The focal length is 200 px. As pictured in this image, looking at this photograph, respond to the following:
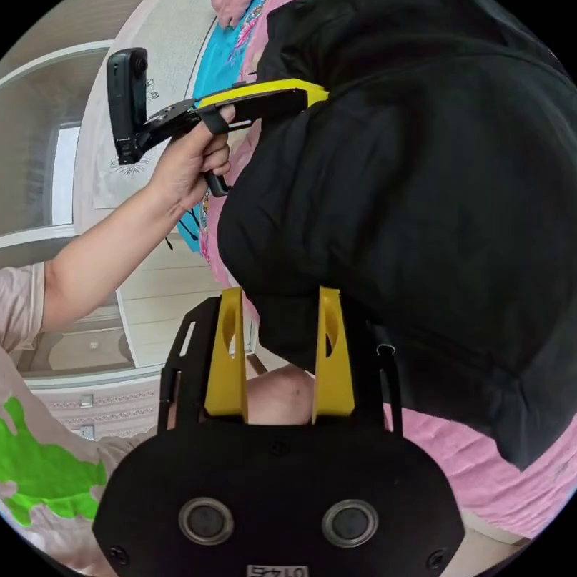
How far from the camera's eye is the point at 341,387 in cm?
6.6

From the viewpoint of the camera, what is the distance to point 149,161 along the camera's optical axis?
0.665 metres

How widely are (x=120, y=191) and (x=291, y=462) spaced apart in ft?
3.604

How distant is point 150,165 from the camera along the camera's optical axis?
26.70 inches

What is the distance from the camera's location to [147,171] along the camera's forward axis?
0.684m

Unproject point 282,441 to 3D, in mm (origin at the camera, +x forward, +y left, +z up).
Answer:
(45, 1, -41)

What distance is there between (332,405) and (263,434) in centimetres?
2.6

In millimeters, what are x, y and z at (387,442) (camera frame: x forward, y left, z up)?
(43, -29, -43)

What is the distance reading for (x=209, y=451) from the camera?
40mm

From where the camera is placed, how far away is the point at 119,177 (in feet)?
2.043

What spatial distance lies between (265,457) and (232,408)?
0.073 ft

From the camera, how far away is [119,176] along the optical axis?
620 mm

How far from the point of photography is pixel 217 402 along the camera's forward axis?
60 millimetres

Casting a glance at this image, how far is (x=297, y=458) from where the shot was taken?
1.60 inches

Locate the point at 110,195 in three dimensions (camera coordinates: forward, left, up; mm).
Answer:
(636, 811, 431)
